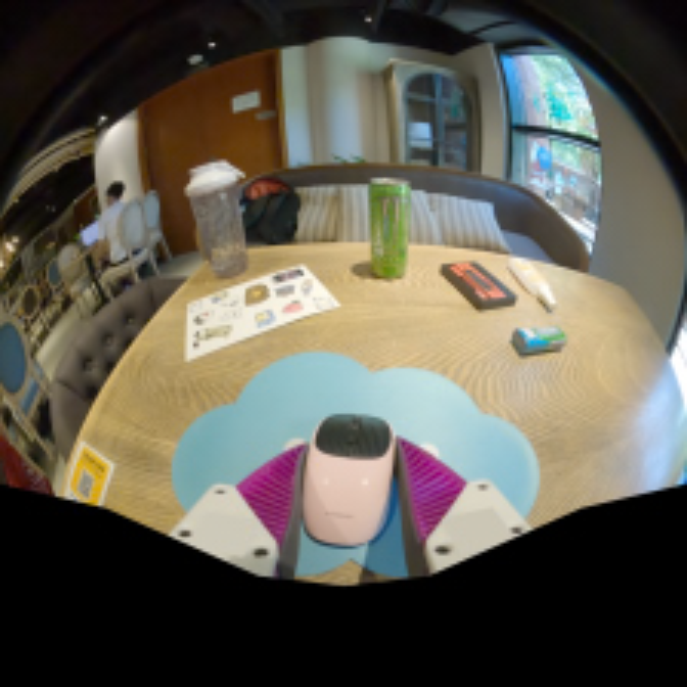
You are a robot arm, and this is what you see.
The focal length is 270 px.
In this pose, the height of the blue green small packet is 0.021 meters.
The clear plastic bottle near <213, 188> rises 0.200 meters from the tabletop.
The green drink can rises 0.147 meters from the tabletop.
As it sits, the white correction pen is 0.017 meters tall.
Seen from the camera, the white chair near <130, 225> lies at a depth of 1.684 meters.
